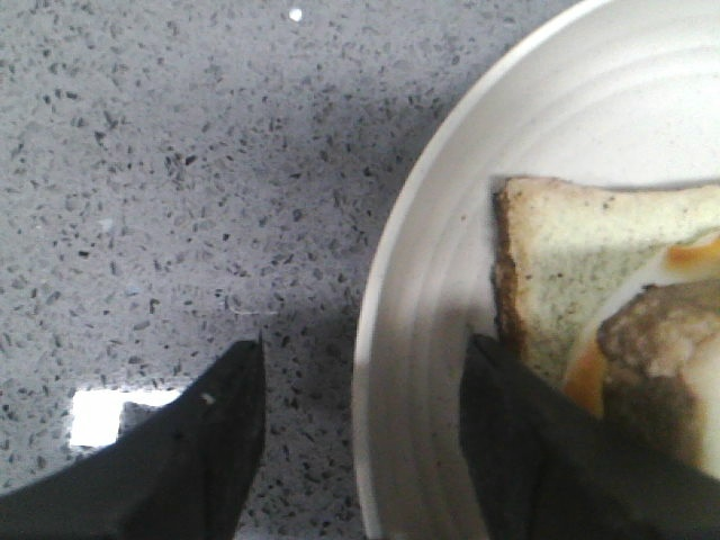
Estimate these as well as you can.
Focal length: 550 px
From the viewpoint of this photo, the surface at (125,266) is 5 inches away.
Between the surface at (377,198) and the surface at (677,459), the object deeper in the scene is the surface at (377,198).
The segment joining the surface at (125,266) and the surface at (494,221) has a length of 4 inches.
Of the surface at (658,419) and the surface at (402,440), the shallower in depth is the surface at (658,419).
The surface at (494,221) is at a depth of 5 inches.
